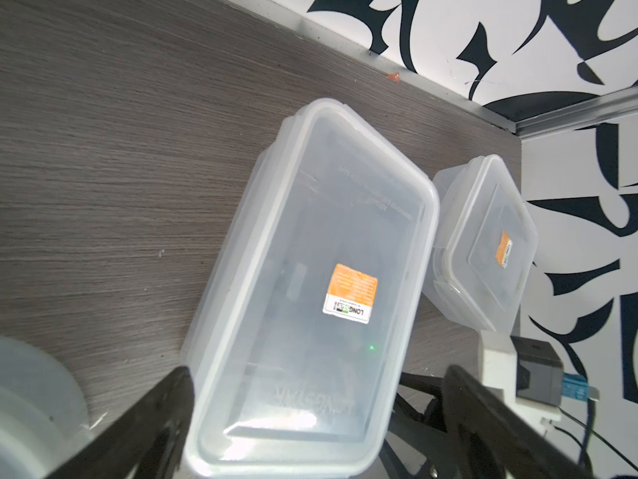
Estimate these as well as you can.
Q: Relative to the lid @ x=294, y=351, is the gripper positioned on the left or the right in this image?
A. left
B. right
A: B
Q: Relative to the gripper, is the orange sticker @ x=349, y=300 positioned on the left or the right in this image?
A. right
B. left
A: A
